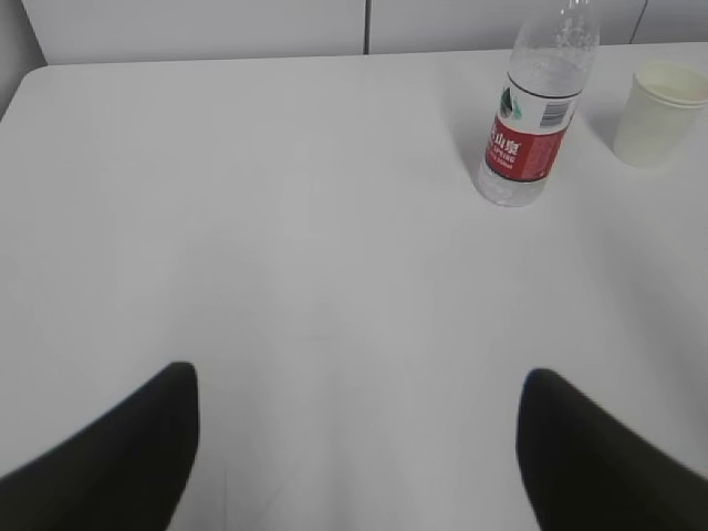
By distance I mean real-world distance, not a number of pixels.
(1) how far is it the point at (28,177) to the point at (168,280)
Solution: 20.2 cm
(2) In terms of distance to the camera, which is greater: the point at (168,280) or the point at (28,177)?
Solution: the point at (28,177)
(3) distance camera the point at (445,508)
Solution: 33.2 cm
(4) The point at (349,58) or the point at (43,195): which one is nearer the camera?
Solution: the point at (43,195)
